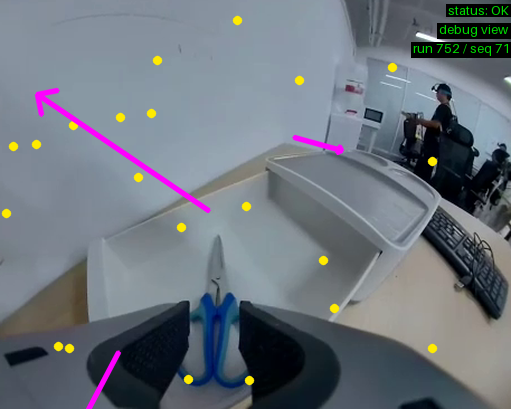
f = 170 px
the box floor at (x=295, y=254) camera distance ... 18 centimeters
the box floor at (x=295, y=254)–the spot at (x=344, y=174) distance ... 12 centimeters
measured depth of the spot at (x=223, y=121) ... 34 centimeters
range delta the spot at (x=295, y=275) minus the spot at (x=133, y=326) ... 12 centimeters
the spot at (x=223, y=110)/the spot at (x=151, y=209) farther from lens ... the spot at (x=223, y=110)
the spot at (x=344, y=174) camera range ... 22 centimeters
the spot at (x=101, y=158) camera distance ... 15 centimeters
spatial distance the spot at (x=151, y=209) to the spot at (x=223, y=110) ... 25 centimeters
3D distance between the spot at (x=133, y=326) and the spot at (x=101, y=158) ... 21 centimeters
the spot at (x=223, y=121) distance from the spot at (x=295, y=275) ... 32 centimeters
